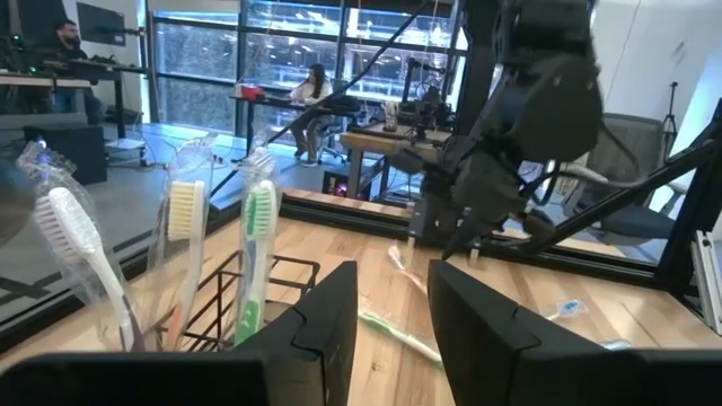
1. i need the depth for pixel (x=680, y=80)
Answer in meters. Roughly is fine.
3.6 meters
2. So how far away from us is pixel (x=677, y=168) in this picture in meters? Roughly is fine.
0.5 meters
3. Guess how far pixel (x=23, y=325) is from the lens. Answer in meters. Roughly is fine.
0.3 meters
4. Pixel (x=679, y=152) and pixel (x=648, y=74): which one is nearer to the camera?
pixel (x=679, y=152)
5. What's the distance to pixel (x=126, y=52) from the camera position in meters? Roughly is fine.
3.7 meters
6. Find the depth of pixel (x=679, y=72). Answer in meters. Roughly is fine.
3.6 meters
